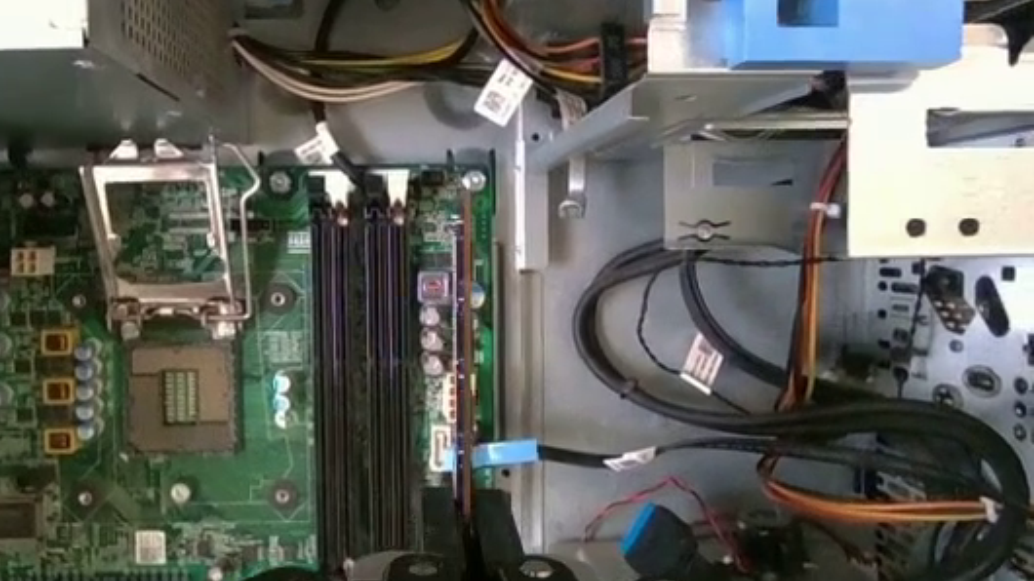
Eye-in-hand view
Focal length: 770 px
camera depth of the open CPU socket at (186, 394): 11 inches.
